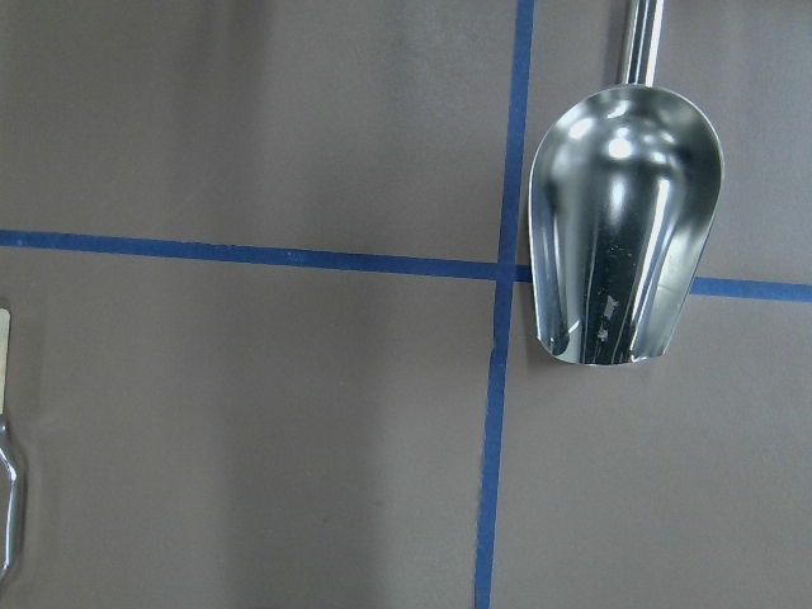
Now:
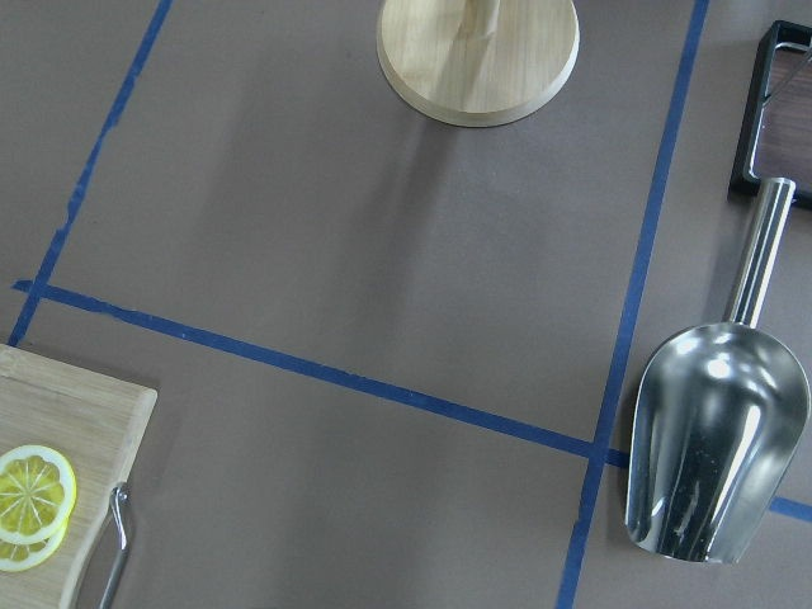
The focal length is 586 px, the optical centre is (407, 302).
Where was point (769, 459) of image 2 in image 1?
[686, 236]
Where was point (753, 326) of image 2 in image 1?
[649, 84]
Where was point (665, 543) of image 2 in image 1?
[588, 351]
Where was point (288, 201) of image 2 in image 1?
[98, 58]
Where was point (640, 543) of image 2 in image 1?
[561, 357]
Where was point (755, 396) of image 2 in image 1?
[663, 168]
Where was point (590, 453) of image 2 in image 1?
[496, 274]
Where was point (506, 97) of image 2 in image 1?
out of view
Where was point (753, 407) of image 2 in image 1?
[662, 182]
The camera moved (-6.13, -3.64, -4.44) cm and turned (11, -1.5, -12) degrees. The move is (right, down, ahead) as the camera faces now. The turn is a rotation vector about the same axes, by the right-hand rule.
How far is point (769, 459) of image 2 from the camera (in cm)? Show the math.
In image 1: (686, 236)
Lens distortion: small
With the camera's turn undone = (686, 236) rotated by (-11, 1.5, 12) degrees = (703, 410)
Disparity in x = 703 - 769 = -66 px
Pixels from centre = 703 - 407 = 296 px
Depth = (focal length × move right - pixels from centre × move ahead) / disparity = (586 × (-6.13) - 296 × (-4.44)) / (-66) = (-3592.18 - (-1314.24)) / (-66) = -2277.94 / (-66) = 34.5 cm
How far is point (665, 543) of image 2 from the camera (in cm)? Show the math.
In image 1: (588, 351)
Lens distortion: small
With the camera's turn undone = (588, 351) rotated by (-11, 1.5, 12) degrees = (586, 509)
Disparity in x = 586 - 665 = -79 px
Pixels from centre = 586 - 407 = 179 px
Depth = (focal length × move right - pixels from centre × move ahead) / disparity = (586 × (-6.13) - 179 × (-4.44)) / (-79) = (-3592.18 - (-794.76)) / (-79) = -2797.42 / (-79) = 35.4 cm
